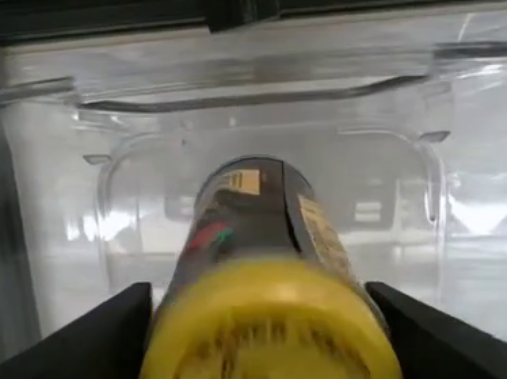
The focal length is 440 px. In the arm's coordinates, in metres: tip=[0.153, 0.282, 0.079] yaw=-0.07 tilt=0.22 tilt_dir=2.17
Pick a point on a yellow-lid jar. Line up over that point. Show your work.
Yellow-lid jar: pixel (267, 340)
Going straight down, the gripper lands at: (261, 305)
Offset right in the picture ≈ 0.003 m
Offset up in the picture ≈ 0.006 m (measured parallel to the ground, though from here the point appears below the landing spot)
Picture right, in the arm's axes = (cos(yaw), sin(yaw)) = (cos(-0.07), sin(-0.07)) = (0.998, -0.070)
Picture up, in the arm's axes = (-sin(yaw), cos(yaw)) = (0.070, 0.998)
Move = offset right * picture right + offset up * picture up = 0.003 * (0.998, -0.070) + 0.006 * (0.070, 0.998) = (0.003, 0.006) m
New position = tip + move = (0.153, 0.282) + (0.003, 0.006) = (0.156, 0.288) m
Distance to move = sqrt(0.003^2 + 0.006^2) = 0.007 m
Lined up before moving (within 0.02 m)? 0.007 < 0.02, so yes
